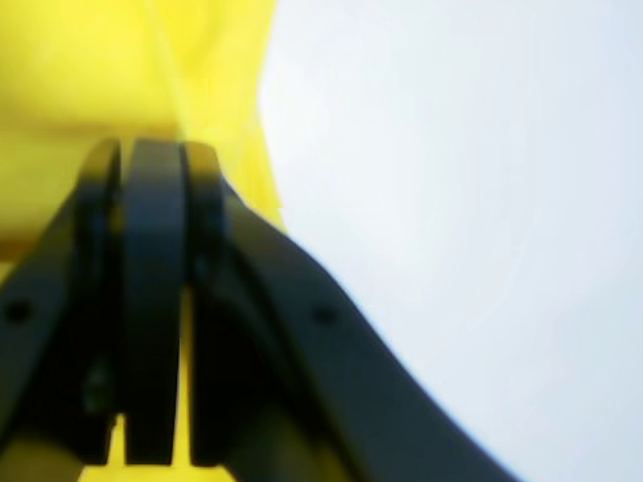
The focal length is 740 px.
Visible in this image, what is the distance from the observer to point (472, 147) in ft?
0.64

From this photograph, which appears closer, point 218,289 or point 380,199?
point 218,289

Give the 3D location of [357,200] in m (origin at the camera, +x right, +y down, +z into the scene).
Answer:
(0.008, -0.010, 0.188)

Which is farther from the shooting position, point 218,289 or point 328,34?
point 328,34

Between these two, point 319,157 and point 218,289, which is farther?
point 319,157

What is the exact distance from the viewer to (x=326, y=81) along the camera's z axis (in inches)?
7.09

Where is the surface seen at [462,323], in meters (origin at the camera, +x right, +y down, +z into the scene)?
(0.035, 0.022, 0.203)

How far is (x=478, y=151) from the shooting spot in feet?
0.65

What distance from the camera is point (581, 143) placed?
0.675 ft

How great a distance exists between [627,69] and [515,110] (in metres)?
0.03

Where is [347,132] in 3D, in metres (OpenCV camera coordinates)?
(0.005, -0.026, 0.184)

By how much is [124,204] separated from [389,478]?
0.05 meters

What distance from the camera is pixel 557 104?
20.1cm

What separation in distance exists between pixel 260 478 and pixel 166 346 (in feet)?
0.06

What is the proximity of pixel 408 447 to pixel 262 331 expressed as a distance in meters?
0.02

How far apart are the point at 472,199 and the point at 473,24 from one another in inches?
1.66

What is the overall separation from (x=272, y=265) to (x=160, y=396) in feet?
0.07

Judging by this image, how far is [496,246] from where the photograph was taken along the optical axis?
0.668ft

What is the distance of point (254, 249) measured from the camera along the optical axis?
0.09 metres

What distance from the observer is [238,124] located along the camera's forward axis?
17.3 cm

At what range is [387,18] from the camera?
0.18 metres
